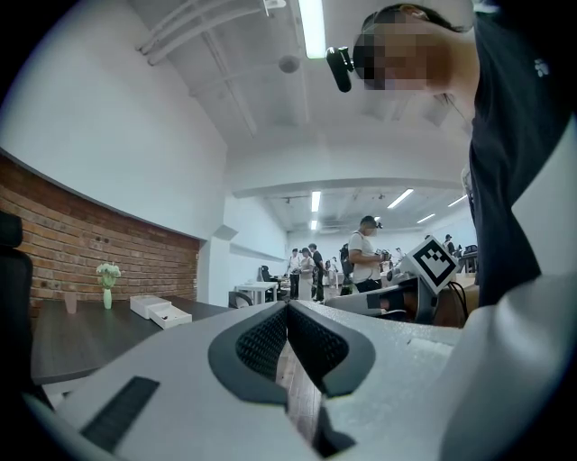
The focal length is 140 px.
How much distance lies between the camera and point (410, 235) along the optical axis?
4461 millimetres

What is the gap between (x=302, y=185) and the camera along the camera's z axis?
5.657 ft

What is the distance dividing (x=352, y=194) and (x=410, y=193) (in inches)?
70.54

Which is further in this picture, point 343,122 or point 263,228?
point 263,228

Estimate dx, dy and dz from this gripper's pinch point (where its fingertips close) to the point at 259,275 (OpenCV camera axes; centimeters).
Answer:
(-76.7, 107.9, 336.6)

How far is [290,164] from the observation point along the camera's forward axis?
1742 millimetres

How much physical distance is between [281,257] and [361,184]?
3916 mm

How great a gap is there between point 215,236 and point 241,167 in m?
1.090

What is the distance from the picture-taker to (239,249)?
2.622 metres

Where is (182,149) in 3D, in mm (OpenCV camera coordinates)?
(-1137, -913, 1118)

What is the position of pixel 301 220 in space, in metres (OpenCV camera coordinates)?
(0.528, -0.511, 5.269)

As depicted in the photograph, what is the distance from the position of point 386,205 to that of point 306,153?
145.08 inches

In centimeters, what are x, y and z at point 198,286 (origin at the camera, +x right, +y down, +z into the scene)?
(-110.4, 66.5, 145.5)

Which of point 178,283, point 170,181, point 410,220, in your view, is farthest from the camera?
point 410,220

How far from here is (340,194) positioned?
3.616m

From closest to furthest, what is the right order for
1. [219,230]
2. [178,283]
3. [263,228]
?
[178,283], [219,230], [263,228]

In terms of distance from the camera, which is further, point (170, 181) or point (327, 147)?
point (327, 147)

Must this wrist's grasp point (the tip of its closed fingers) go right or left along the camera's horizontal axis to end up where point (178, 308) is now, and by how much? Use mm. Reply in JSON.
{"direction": "left", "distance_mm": 856}

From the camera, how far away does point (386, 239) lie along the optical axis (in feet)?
15.253

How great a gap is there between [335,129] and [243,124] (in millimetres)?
1412

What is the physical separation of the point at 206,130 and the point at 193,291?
83.86 inches

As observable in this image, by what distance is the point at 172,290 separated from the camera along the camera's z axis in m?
1.109

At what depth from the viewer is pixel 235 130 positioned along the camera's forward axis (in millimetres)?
1766

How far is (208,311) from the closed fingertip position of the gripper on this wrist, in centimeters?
110.5

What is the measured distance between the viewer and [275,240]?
178.78 inches

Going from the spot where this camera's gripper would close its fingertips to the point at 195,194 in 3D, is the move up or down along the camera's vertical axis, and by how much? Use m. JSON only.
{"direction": "up", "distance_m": 0.507}
